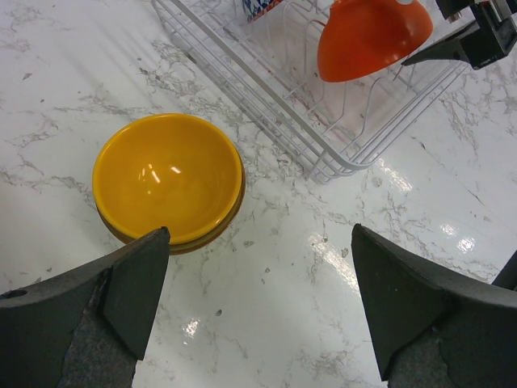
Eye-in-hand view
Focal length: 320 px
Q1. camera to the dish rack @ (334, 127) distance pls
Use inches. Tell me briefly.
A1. Roughly 15.0 in.

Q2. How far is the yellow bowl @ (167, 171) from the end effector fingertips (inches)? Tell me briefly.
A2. roughly 6.1 in

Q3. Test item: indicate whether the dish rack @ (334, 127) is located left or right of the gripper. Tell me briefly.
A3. Right, I think.

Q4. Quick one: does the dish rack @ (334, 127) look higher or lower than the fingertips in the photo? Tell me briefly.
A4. The dish rack @ (334, 127) is higher in the photo.

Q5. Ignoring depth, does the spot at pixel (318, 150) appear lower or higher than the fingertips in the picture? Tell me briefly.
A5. In the picture, the spot at pixel (318, 150) appears higher than the fingertips.

